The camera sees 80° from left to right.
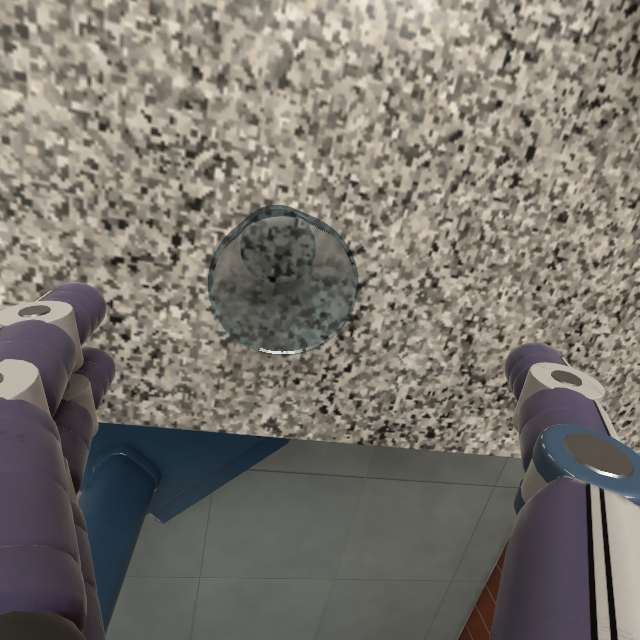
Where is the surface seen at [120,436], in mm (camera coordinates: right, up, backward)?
(-539, -315, -1021)

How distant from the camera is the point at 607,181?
0.252 meters

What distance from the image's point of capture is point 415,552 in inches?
69.08

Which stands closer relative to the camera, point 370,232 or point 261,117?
point 261,117

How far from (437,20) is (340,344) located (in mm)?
198

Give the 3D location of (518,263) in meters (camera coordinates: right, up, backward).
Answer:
(0.139, 0.040, -0.265)

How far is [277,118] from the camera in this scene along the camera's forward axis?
0.699ft

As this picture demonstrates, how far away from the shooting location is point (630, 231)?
268 millimetres

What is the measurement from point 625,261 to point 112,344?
0.365 m

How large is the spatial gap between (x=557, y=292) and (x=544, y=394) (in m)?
0.217

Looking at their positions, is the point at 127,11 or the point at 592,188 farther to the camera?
the point at 592,188

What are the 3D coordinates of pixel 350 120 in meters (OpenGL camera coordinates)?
(0.018, 0.115, -0.218)

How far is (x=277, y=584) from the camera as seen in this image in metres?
1.709

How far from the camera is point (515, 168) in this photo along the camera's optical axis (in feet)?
0.791

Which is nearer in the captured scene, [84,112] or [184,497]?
[84,112]

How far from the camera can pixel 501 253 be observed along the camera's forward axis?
0.856 ft

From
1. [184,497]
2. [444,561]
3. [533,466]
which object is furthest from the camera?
[444,561]

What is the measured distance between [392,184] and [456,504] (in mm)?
1790

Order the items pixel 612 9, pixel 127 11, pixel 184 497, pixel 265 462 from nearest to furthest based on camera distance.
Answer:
1. pixel 127 11
2. pixel 612 9
3. pixel 184 497
4. pixel 265 462

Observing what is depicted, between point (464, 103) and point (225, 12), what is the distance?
0.140 metres

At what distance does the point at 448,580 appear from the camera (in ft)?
6.107

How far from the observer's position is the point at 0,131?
198 millimetres

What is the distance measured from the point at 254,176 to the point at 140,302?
0.107 metres
